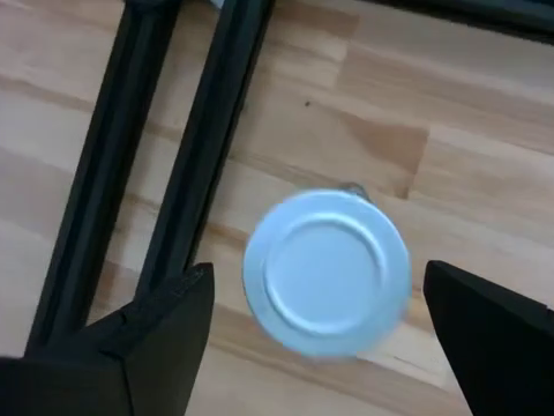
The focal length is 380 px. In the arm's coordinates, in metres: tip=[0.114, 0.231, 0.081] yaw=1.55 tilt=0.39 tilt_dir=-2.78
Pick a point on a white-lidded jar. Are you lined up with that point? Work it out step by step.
White-lidded jar: at (326, 274)
Where the gripper would land: (320, 276)
Gap right in the image ≈ 0.003 m
Gap up in the image ≈ 0.002 m
Image right, in the arm's axes = (cos(yaw), sin(yaw)) = (cos(1.55), sin(1.55)) = (0.021, 1.000)
Image up, in the arm's axes = (-sin(yaw), cos(yaw)) = (-1.000, 0.021)
Move = gap right · image right + gap up · image up = 0.003 · (0.021, 1.000) + 0.002 · (-1.000, 0.021) = (-0.002, 0.003) m
New position = tip + move = (0.114, 0.231) + (-0.002, 0.003) = (0.112, 0.234) m
Length of the move = √((-0.002)² + 0.003²) = 0.004 m
Lined up (within 0.02 m)? 0.004 < 0.02, so yes
